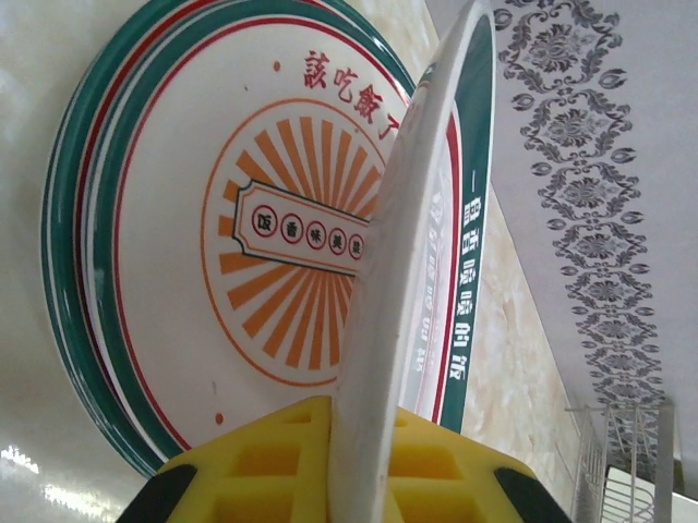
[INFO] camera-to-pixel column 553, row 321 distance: 46.6 centimeters
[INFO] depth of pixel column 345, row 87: 17.6 centimeters
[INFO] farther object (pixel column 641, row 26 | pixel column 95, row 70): Pixel column 641, row 26
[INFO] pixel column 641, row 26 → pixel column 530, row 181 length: 12.8 centimeters
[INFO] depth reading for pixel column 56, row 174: 10.0 centimeters
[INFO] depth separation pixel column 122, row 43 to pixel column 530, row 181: 24.5 centimeters
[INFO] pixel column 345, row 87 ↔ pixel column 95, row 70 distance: 9.8 centimeters
